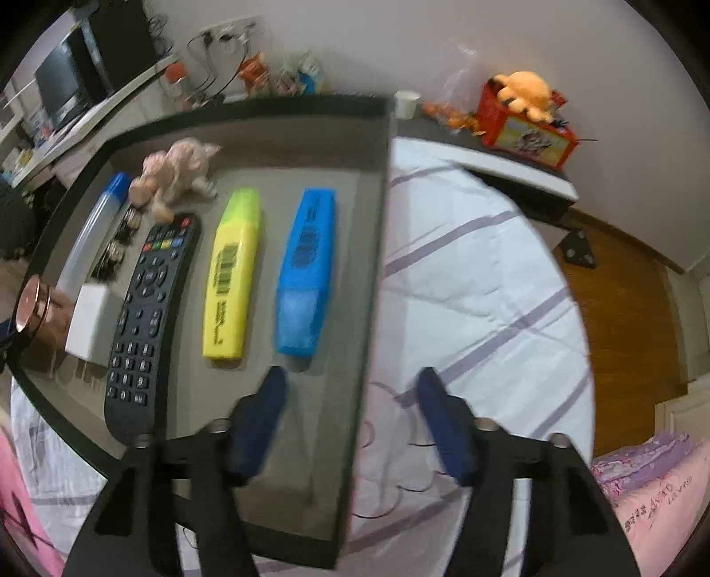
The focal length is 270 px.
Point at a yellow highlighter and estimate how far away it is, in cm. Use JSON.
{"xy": [231, 275], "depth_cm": 13.1}
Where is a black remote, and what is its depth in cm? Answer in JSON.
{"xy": [150, 320], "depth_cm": 12.2}
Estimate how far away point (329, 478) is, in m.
0.11
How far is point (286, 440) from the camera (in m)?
0.11
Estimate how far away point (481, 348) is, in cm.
13.1
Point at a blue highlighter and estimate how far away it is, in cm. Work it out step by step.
Location: (306, 270)
Edge pixels: (281, 267), (331, 276)
Apparent span = sqrt((331 - 281)^2 + (276 - 267)^2) = 51 px
Real span ≈ 2.5 cm
Distance from the camera = focal length * real span / apparent span = 270 * 2.5 / 51 = 13.2 cm
